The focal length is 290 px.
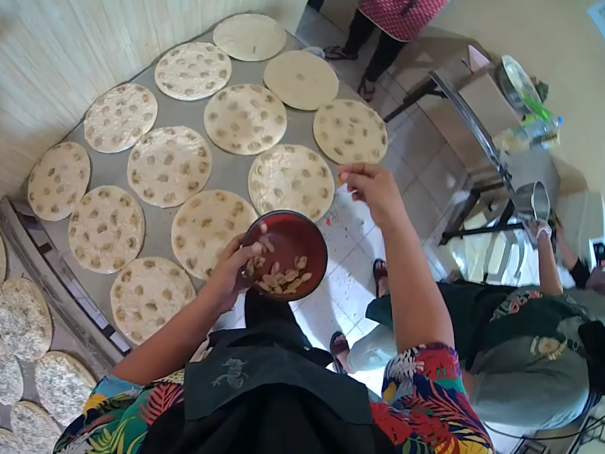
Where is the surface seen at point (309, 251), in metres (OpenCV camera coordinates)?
(0.012, 0.042, 0.511)

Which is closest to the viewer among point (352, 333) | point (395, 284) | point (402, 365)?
point (402, 365)

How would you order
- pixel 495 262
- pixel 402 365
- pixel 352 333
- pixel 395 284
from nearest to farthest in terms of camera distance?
pixel 402 365 → pixel 395 284 → pixel 352 333 → pixel 495 262

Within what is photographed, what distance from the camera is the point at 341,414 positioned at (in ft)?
0.70

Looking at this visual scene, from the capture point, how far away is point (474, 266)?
1635 millimetres

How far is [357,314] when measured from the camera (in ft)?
4.82

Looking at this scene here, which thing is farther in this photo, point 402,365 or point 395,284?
point 395,284

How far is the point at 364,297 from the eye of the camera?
1488 millimetres

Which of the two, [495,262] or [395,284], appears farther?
[495,262]

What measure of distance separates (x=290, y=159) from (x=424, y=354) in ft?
1.69

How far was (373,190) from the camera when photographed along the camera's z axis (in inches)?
16.88

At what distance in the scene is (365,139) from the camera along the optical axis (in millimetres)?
731

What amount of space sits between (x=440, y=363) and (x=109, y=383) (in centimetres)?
43.9

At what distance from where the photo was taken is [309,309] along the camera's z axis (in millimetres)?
1384

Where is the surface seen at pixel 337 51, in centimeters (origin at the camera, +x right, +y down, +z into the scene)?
(23.0, -105.9, 152.2)

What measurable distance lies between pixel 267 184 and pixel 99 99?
51.8cm

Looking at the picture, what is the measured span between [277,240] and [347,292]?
1031mm

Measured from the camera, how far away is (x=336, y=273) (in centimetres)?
144.1

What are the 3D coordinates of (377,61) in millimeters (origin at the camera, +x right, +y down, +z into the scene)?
(466, -1000, 1512)

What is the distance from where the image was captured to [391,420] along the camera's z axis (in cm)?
21.5

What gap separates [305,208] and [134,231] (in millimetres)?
391

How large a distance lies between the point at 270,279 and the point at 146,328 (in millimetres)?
318

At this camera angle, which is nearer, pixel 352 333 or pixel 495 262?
pixel 352 333
